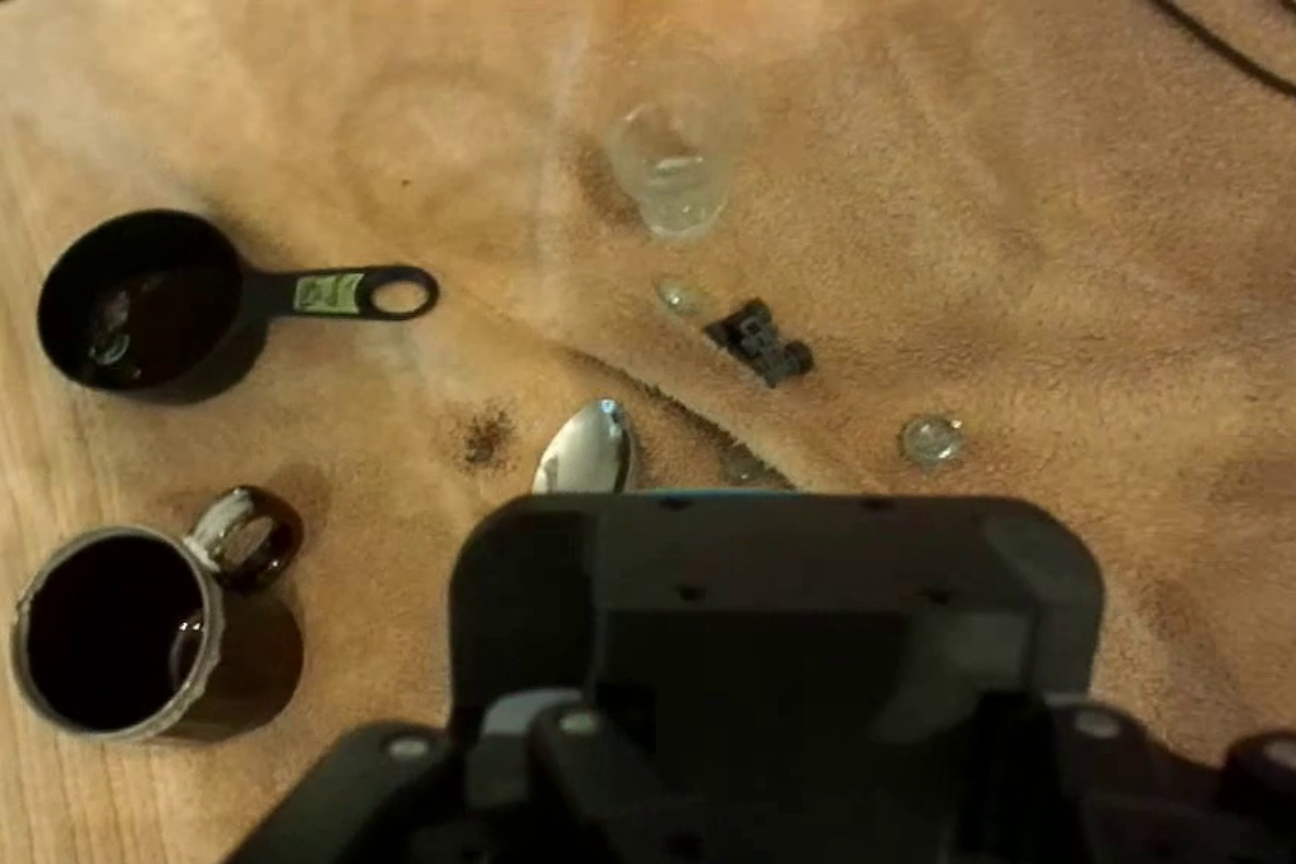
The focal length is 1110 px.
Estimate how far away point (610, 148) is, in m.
0.460
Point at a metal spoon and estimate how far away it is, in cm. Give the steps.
Pixel: (590, 453)
Opposite edges: (549, 446), (634, 446)
Apparent span = 634 - 549 = 85 px
Actual span ~ 3.5 cm
Distance = focal length * actual span / apparent span = 1110 * 3.5 / 85 = 45.7 cm
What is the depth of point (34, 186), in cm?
53.0
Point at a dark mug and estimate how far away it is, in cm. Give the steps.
Pixel: (157, 643)
Opposite edges: (17, 613), (290, 613)
Apparent span = 290 - 17 = 273 px
Actual span ~ 9.6 cm
Distance = focal length * actual span / apparent span = 1110 * 9.6 / 273 = 39.0 cm
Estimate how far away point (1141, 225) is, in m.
0.422
